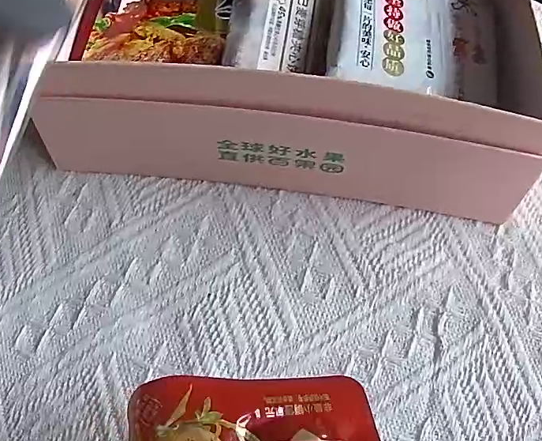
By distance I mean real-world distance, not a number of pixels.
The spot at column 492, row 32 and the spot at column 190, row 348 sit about 19.6 centimetres from each other.
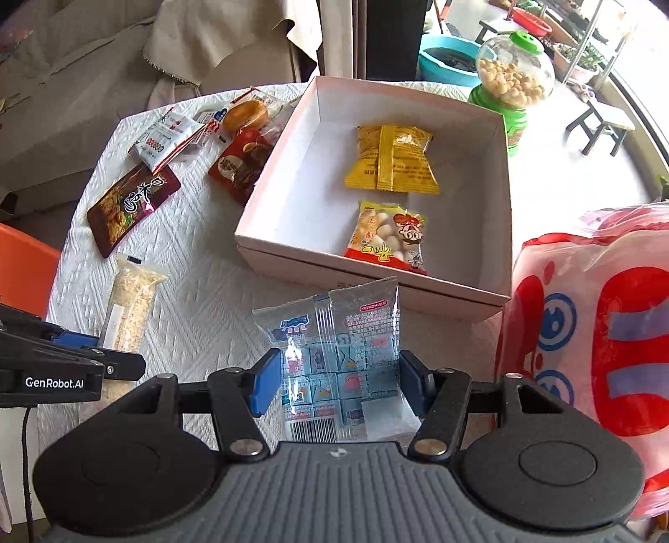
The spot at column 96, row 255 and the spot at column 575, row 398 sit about 45.8 centimetres from each other.
